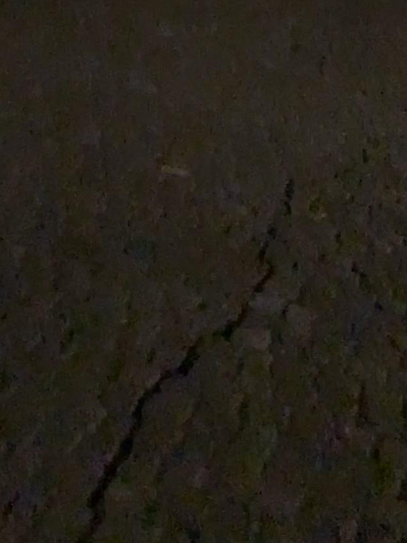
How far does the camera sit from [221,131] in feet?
13.6

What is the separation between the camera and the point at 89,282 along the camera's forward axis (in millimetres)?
2724

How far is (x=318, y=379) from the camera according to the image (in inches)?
96.5

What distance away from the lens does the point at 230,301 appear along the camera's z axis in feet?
9.04

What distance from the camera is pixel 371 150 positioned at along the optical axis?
4212 millimetres

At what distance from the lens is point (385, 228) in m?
3.43

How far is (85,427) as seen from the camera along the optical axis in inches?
83.5

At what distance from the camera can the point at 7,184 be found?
3.23 m

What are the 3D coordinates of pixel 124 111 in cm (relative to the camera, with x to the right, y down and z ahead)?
(-32, -65, 417)

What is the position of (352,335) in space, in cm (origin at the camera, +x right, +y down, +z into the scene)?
(38, 16, 269)

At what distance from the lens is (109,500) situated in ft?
6.33
